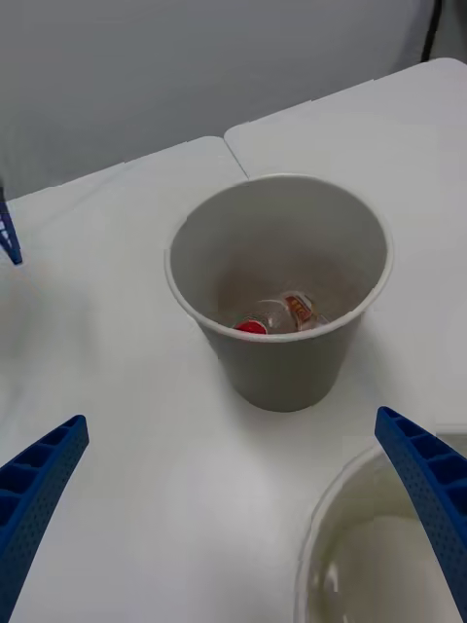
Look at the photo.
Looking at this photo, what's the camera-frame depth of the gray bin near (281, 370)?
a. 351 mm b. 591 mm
a.
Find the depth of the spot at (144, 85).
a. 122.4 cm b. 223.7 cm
a.
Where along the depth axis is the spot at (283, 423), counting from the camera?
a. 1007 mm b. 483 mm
b.
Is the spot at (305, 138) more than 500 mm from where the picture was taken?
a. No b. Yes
b.
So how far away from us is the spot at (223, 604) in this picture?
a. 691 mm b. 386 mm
b.
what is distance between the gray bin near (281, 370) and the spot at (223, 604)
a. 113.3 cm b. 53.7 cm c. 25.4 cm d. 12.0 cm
c.
